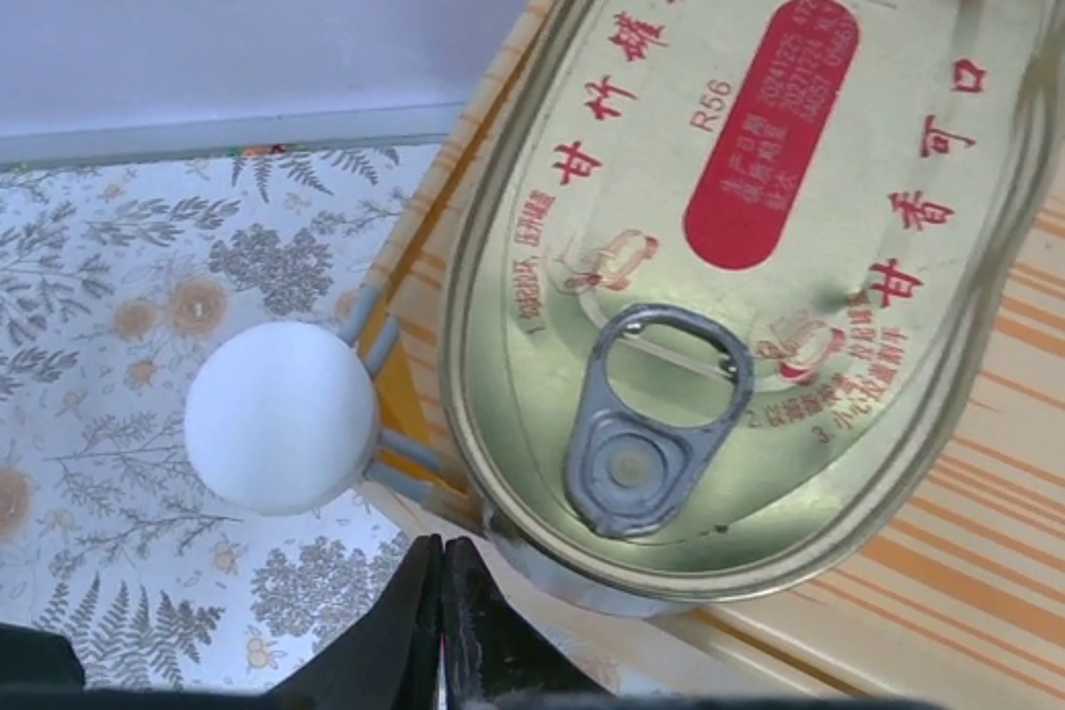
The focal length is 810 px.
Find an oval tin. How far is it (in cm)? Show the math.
Pixel: (795, 142)
Opposite edges: (498, 147), (987, 333)
Apparent size = sqrt((987 - 498)^2 + (333 - 147)^2) = 523 px
Actual size: about 7.2 cm
Distance from the camera = focal length * actual size / apparent size = 810 * 7.2 / 523 = 11.2 cm
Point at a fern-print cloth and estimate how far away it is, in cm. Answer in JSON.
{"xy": [1, 335], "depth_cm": 52.1}
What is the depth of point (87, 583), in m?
0.47
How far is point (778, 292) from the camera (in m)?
0.11
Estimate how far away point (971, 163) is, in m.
0.11
